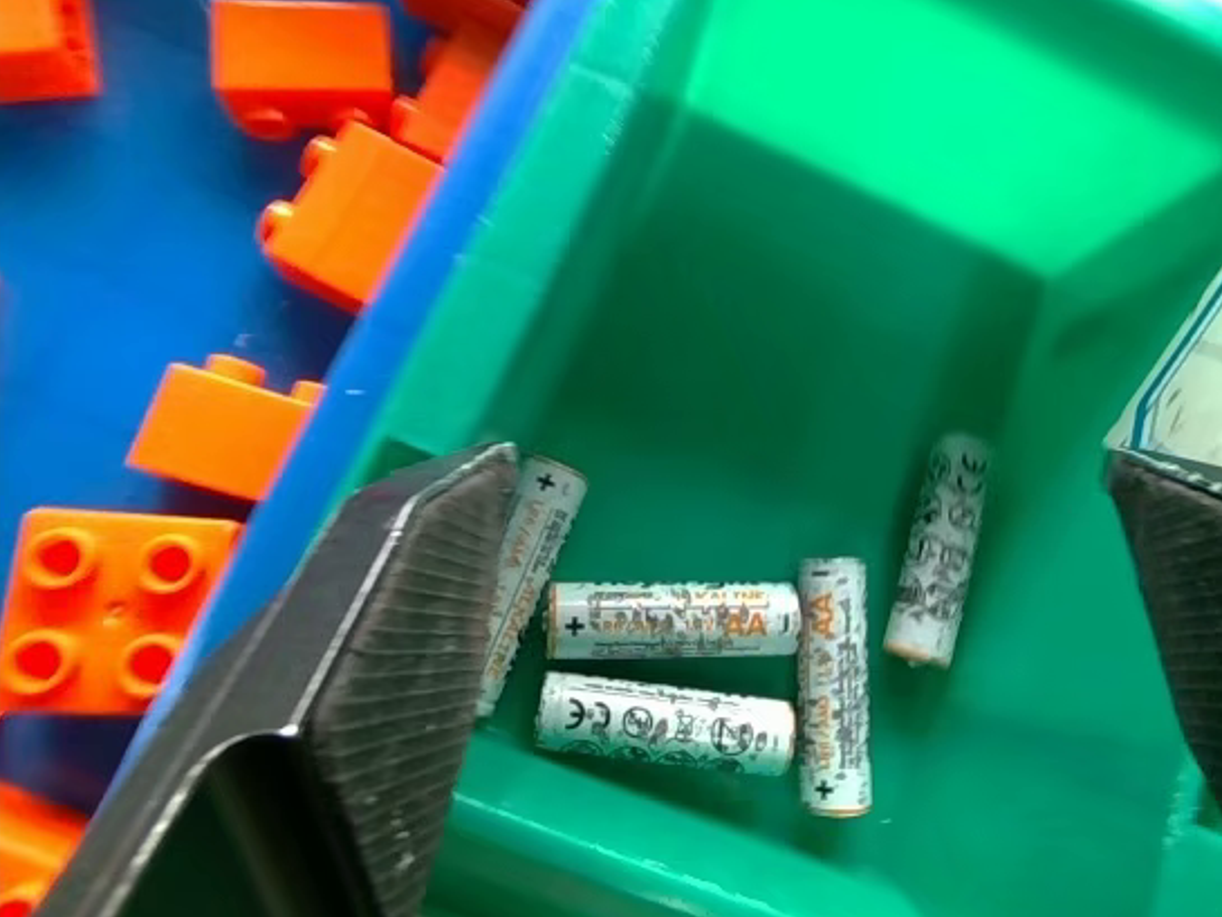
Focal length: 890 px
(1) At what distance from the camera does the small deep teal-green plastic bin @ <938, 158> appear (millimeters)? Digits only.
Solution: 191
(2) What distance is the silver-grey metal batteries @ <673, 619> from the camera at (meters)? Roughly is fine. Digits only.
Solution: 0.17
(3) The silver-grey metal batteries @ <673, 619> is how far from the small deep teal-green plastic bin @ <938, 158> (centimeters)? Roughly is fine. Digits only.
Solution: 11
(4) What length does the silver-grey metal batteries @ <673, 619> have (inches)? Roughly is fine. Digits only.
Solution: 2
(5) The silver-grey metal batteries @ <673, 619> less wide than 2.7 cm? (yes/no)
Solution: Yes
